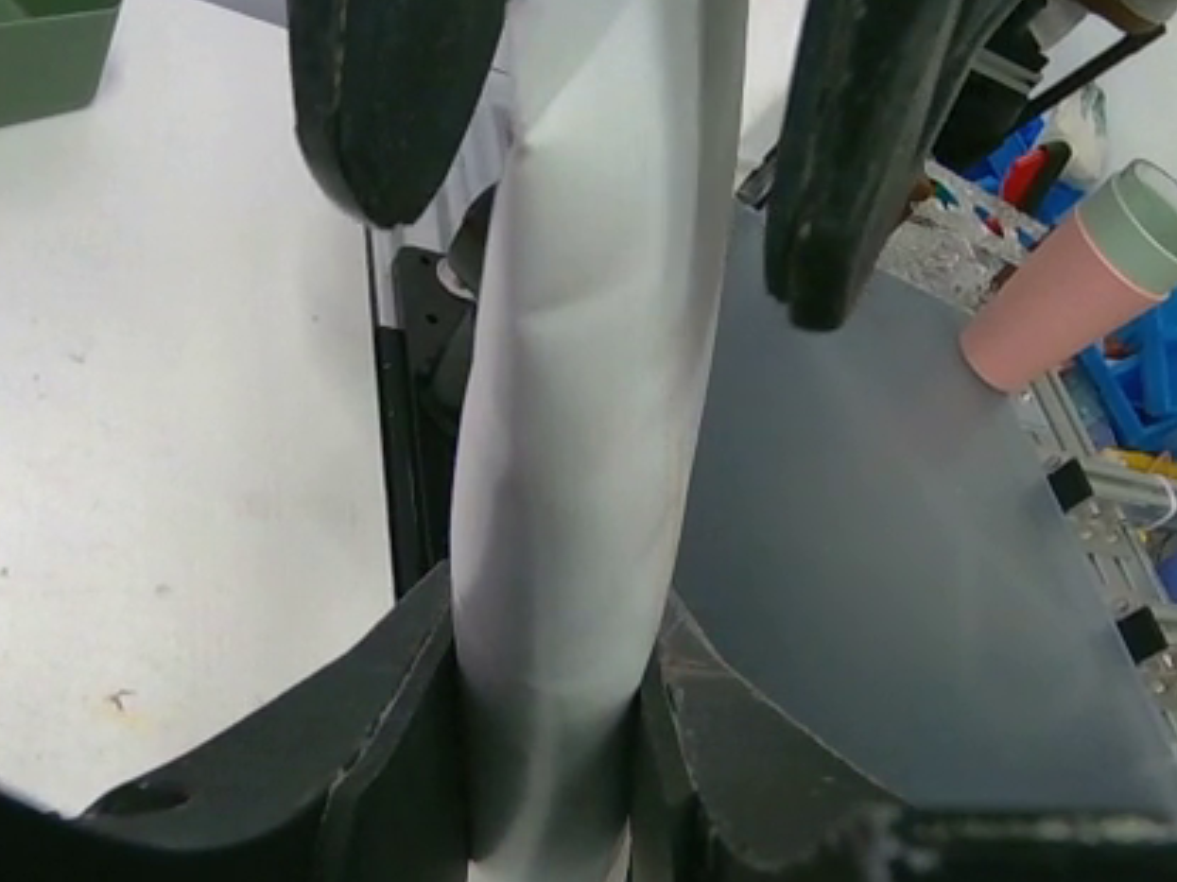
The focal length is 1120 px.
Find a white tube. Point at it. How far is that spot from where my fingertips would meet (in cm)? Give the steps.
Where the fingertips would meet: pixel (552, 592), depth ≈ 14.9 cm
White tube: pixel (631, 32), depth ≈ 8.2 cm
Forward = object depth - fingertip depth = 8.2 - 14.9 = -6.7 cm
Right of the fingertips ≈ 0.8 cm
Down from the fingertips ≈ -4.9 cm
Distance = √(forward² + right² + down²) = √((-6.7)² + 0.8² + (-4.9)²) = 8.3 cm
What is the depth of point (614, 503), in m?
0.099
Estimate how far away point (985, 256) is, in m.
0.926
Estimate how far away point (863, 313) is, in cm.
80.1
